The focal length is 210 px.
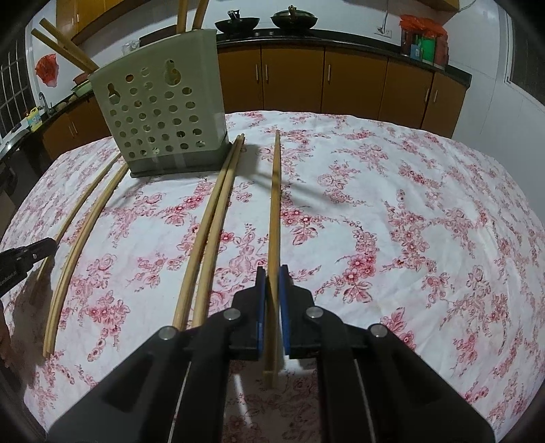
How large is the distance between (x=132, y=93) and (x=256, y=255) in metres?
0.187

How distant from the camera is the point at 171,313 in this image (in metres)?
0.116

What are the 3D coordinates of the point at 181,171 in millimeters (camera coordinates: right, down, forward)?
(-99, -56, 213)

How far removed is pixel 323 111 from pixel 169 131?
132.0cm

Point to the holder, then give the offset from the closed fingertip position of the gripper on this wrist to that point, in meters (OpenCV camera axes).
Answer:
[160,116], offset (-0.107, -0.138, 0.032)

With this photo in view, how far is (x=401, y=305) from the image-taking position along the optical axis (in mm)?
112

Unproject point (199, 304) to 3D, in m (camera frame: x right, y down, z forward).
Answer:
(-0.045, 0.052, 0.119)

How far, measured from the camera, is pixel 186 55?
0.117 meters

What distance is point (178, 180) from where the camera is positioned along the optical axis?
0.205 m

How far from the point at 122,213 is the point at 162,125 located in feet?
0.321

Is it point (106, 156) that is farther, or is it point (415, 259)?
point (106, 156)

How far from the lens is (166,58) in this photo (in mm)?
116

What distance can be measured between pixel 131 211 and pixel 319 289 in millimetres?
186

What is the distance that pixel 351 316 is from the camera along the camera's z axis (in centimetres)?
11.2

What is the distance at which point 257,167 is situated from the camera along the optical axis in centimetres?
21.1

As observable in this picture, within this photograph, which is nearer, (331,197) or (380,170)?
(331,197)

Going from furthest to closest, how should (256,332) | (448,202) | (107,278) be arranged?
(448,202) > (107,278) > (256,332)

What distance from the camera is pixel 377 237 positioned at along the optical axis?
0.149 m
